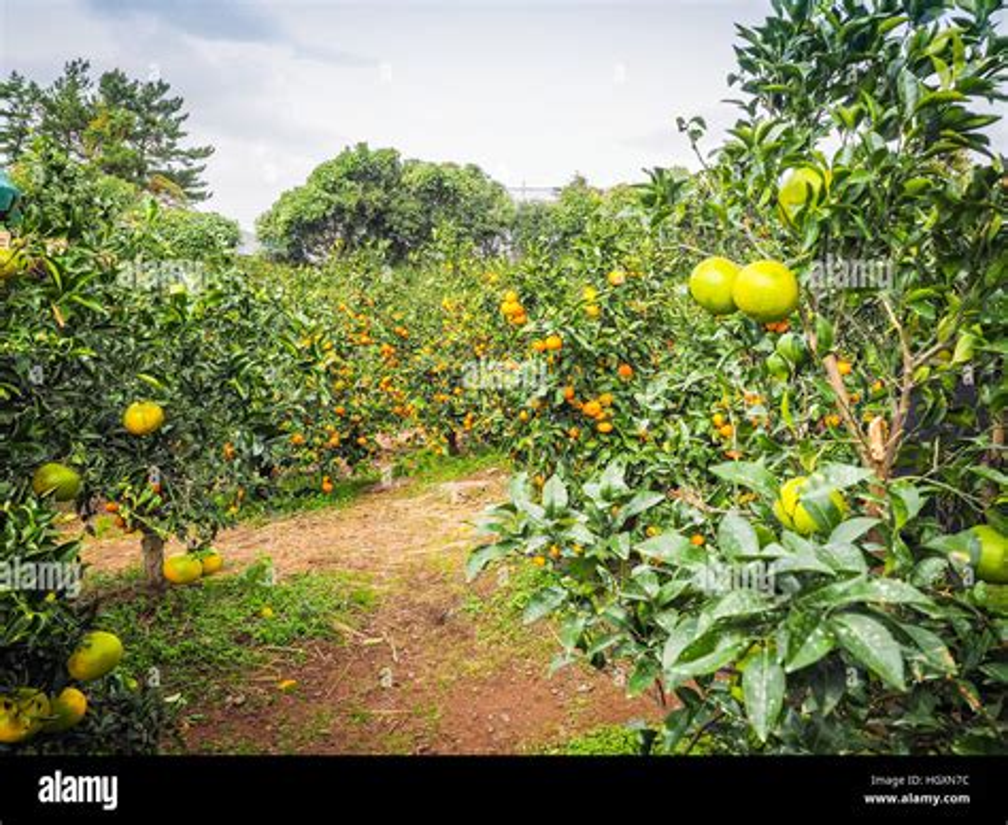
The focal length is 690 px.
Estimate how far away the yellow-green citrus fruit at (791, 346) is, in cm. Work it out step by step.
Endpoints: (793, 331), (793, 365)
Physical size ≈ 7.5 cm
Apparent size = 365 − 331 = 34 px
Distance = focal length × physical size / apparent size = 690 × 7.5 / 34 = 152.2 cm
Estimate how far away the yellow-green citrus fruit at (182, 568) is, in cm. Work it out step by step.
Endpoints: (162, 568), (202, 568)
Physical size ≈ 19.0 cm
Apparent size = 202 − 162 = 40 px
Distance = focal length × physical size / apparent size = 690 × 19.0 / 40 = 327.8 cm
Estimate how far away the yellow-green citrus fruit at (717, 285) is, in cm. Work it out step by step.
Endpoints: (714, 256), (714, 314)
Physical size ≈ 12.7 cm
Apparent size = 314 − 256 = 58 px
Distance = focal length × physical size / apparent size = 690 × 12.7 / 58 = 151.1 cm
